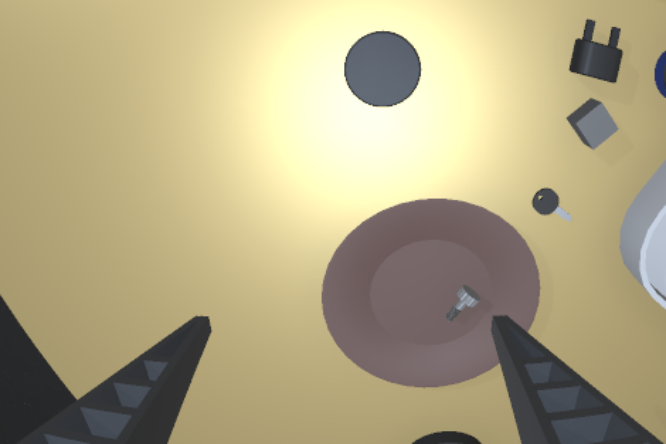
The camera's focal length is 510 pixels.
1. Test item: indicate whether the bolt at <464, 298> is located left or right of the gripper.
Right.
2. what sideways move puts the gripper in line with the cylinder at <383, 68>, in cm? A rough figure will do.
Right 1cm.
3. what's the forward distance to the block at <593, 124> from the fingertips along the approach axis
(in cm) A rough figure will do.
Approximately 24cm.
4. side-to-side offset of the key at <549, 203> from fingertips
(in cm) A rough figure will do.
Right 15cm.
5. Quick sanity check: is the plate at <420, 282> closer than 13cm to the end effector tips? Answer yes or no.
No.
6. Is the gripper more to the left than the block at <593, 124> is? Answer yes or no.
Yes.
